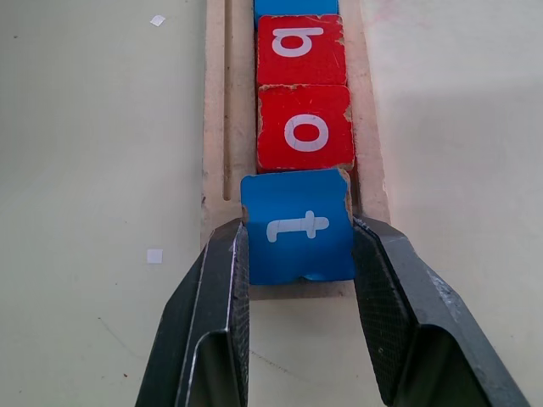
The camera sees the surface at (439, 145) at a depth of 120 millimeters.
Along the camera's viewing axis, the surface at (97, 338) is 106 millimeters out.
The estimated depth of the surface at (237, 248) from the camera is 81 millimeters.
